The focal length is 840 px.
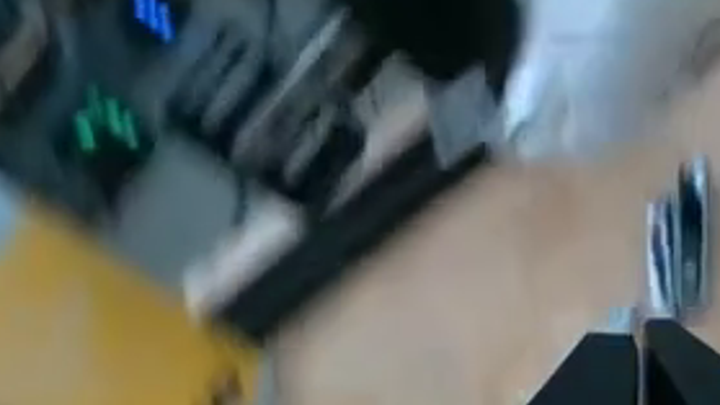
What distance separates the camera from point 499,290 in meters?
0.45

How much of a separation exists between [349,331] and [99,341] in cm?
14.1

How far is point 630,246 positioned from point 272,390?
26.2 cm

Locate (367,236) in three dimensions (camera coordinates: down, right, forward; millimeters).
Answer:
(23, 7, 583)

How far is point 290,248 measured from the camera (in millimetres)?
652

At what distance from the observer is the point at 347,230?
1.975 feet

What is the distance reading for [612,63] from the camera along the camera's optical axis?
0.14m

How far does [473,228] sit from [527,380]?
0.461ft

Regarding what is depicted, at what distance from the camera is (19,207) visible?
1.636 feet

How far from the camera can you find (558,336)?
39.5cm

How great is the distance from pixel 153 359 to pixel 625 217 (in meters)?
0.28

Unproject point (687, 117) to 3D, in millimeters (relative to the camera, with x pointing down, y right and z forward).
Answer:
(-46, 174, 425)

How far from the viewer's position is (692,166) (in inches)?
15.35

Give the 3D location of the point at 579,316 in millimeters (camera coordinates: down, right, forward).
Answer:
(55, 105, 393)

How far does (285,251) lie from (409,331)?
186mm

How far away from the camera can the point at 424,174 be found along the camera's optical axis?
0.57 m

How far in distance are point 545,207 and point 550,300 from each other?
0.239 feet

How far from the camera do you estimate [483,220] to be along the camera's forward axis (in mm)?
510
